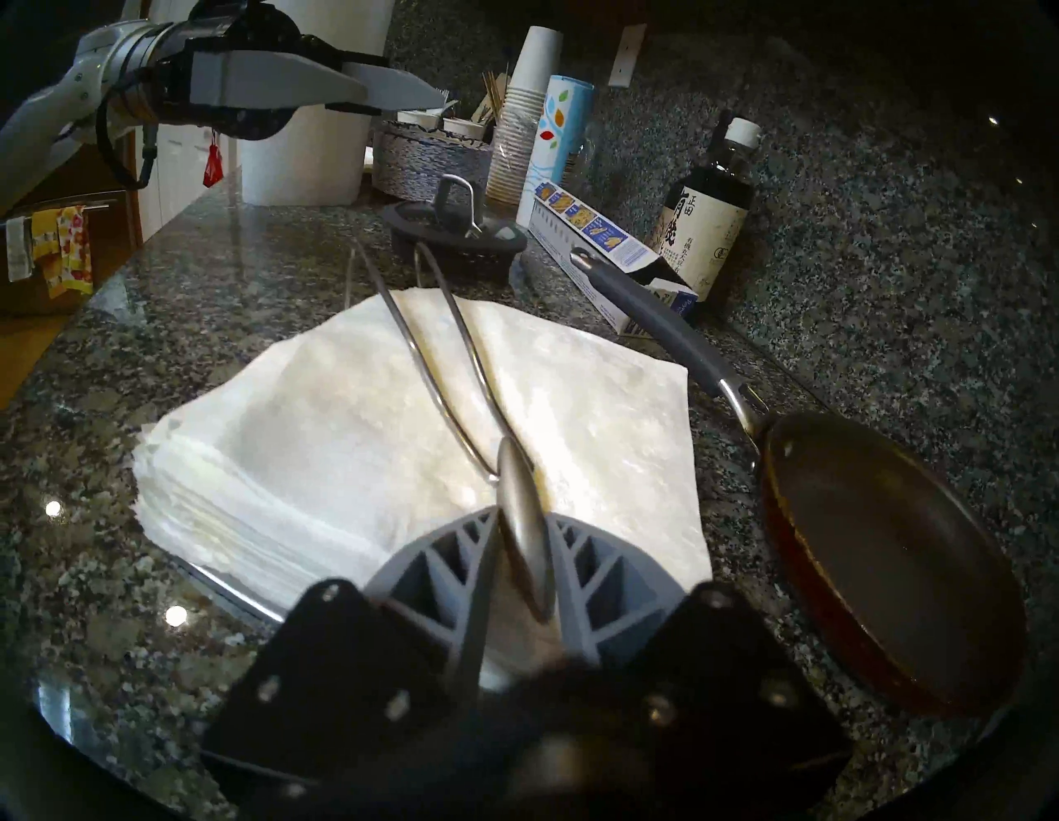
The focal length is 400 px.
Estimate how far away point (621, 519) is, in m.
0.129
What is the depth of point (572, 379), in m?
0.186
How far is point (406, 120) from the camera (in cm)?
76.1
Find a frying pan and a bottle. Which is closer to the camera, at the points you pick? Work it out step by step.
Frying pan: at (899, 574), depth ≈ 18.6 cm
Bottle: at (711, 206), depth ≈ 35.6 cm
Comparison: 18.6 < 35.6
Closer: frying pan
